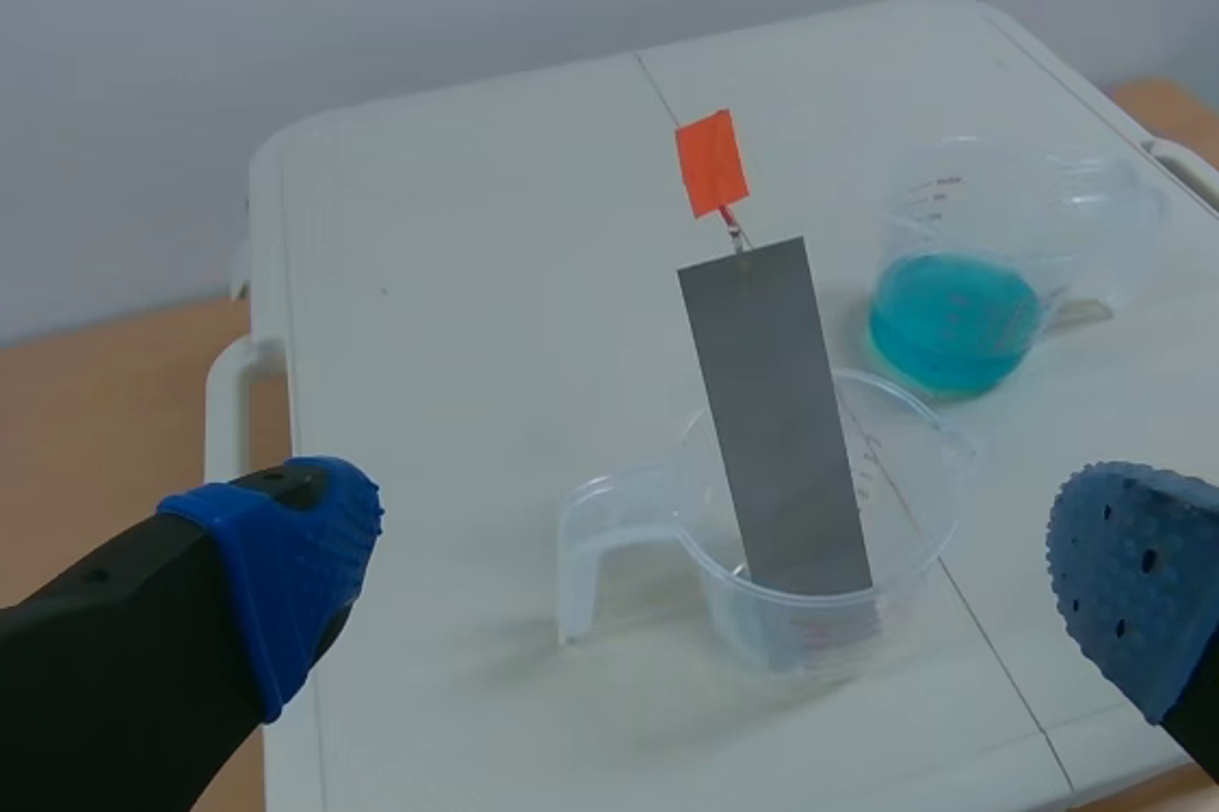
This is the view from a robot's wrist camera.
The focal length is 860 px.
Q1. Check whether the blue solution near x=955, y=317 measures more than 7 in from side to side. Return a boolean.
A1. False

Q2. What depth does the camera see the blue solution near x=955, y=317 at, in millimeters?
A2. About 371 mm.

